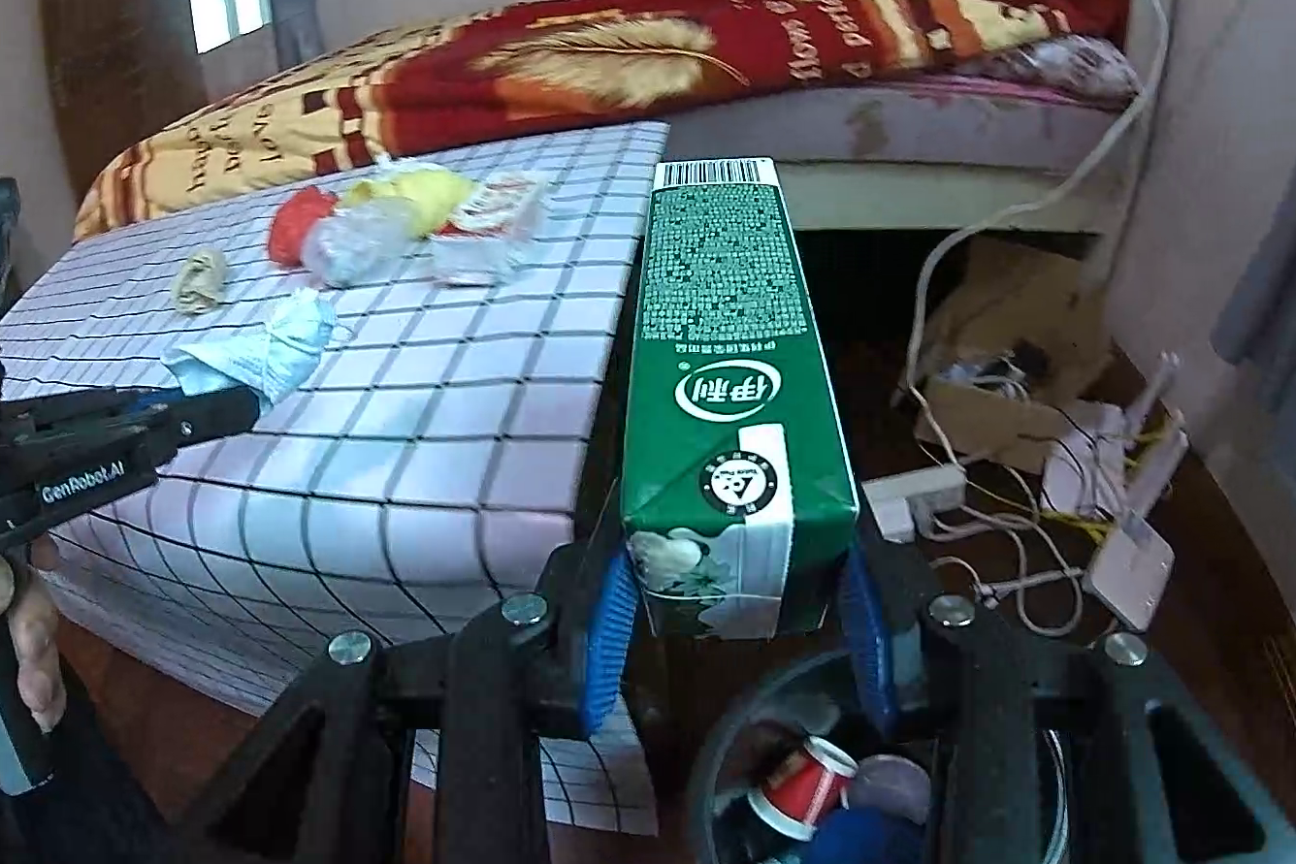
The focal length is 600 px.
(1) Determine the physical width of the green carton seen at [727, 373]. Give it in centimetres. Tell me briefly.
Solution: The real-world width of the green carton seen at [727, 373] is close to 3.6 centimeters.
